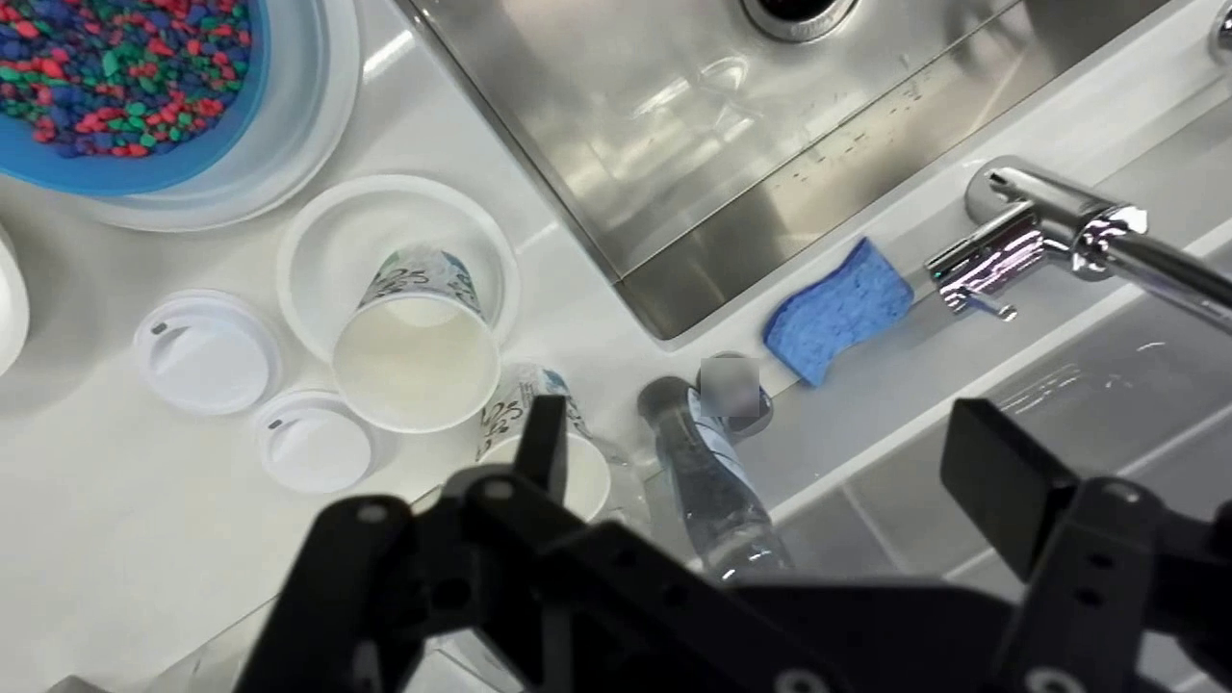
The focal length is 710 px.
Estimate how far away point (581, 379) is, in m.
0.544
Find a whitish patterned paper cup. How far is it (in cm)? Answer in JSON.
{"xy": [417, 357], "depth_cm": 43.8}
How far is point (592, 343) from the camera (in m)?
0.531
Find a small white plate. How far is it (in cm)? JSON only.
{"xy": [378, 215], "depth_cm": 45.1}
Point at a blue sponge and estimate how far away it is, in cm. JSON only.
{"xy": [858, 301], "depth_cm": 54.2}
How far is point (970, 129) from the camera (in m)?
0.643
